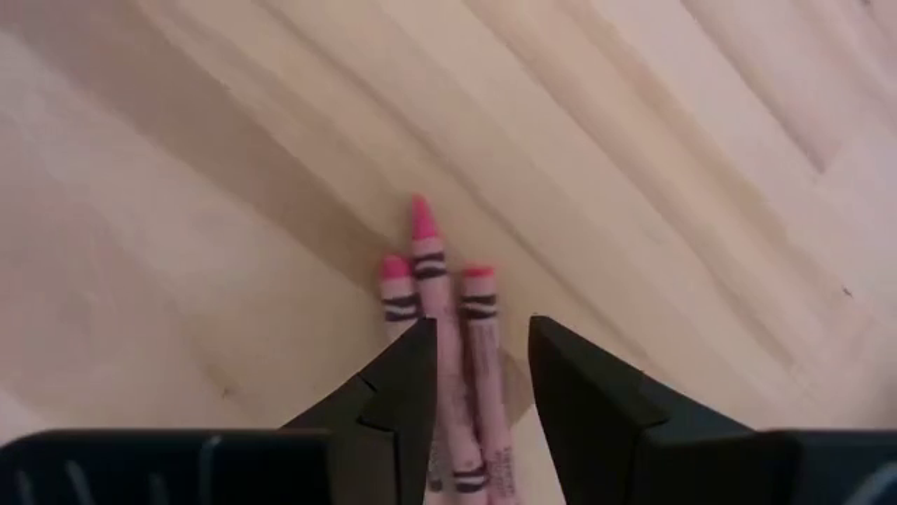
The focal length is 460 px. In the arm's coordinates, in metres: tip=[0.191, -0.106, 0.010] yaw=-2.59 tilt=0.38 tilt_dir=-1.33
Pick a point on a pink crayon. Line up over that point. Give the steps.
Pink crayon: pixel (402, 313)
Going straight down, the gripper lands at: (477, 323)
Error right in the picture: about -0.020 m
Error up in the picture: about 0.003 m
Picture right, in the arm's axes = (cos(yaw), sin(yaw)) = (cos(-2.59), sin(-2.59)) = (-0.852, -0.524)
Picture up, in the arm's axes = (-sin(yaw), cos(yaw)) = (0.524, -0.852)
Move = error right * picture right + error up * picture up = -0.020 * (-0.852, -0.524) + 0.003 * (0.524, -0.852) = (0.019, 0.008) m
New position = tip + move = (0.191, -0.106) + (0.019, 0.008) = (0.210, -0.098) m
Length of the move = sqrt(0.019^2 + 0.008^2) = 0.021 m
Lined up before the move (within 0.02 m)? 0.021 >= 0.02, so no
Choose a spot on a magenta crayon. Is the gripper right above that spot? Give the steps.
Magenta crayon: pixel (430, 274)
Going straight down, the gripper lands at: (477, 323)
Error right in the picture: about -0.013 m
Error up in the picture: about 0.014 m
Picture right, in the arm's axes = (cos(yaw), sin(yaw)) = (cos(-2.59), sin(-2.59)) = (-0.852, -0.524)
Picture up, in the arm's axes = (-sin(yaw), cos(yaw)) = (0.524, -0.852)
Move = error right * picture right + error up * picture up = -0.013 * (-0.852, -0.524) + 0.014 * (0.524, -0.852) = (0.018, -0.005) m
New position = tip + move = (0.191, -0.106) + (0.018, -0.005) = (0.209, -0.111) m
Length of the move = sqrt(0.018^2 + (-0.005)^2) = 0.019 m
Lined up (within 0.02 m)? 0.019 < 0.02, so yes
